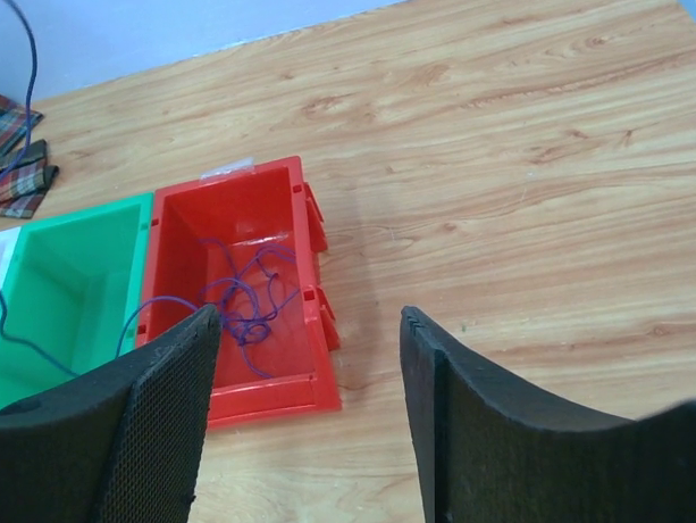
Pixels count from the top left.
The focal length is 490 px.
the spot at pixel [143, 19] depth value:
22.3 in
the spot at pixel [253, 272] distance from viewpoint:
16.2 in
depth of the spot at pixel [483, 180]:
16.4 in
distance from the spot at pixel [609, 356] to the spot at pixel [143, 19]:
23.3 in
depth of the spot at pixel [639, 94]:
16.9 in
